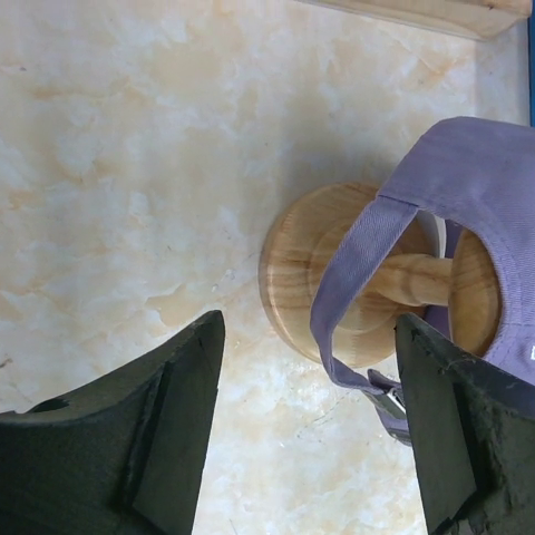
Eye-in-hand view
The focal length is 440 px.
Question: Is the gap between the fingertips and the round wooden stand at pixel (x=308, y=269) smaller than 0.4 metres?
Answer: yes

